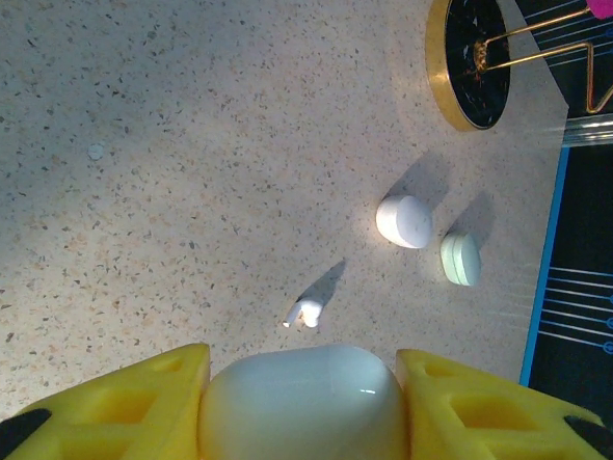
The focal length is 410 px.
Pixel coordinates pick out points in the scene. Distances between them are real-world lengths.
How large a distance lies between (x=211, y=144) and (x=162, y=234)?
61mm

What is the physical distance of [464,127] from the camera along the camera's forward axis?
1.411ft

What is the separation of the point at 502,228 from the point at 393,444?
20.66 inches

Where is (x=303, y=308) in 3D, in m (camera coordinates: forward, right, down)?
(0.292, -0.002, 0.057)

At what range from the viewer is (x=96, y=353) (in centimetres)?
20.6

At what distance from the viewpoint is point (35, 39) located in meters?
0.179

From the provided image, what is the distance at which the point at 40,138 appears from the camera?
0.599 feet

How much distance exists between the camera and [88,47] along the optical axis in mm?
194

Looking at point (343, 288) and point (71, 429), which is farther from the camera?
point (343, 288)

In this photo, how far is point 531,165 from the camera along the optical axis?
1.953 feet

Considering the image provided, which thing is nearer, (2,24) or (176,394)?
(176,394)

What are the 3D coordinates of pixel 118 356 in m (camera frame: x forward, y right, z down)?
(0.213, -0.100, 0.067)

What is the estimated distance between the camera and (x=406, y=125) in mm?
377

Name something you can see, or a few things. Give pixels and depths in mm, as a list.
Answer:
- smooth white pebble-shaped charging case [303,399]: 72 mm
- mint case [460,259]: 412 mm

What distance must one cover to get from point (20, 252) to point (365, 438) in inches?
7.09

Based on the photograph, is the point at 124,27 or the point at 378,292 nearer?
the point at 124,27

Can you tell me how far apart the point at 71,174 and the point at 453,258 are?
13.87 inches

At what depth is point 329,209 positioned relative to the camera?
1.032 ft
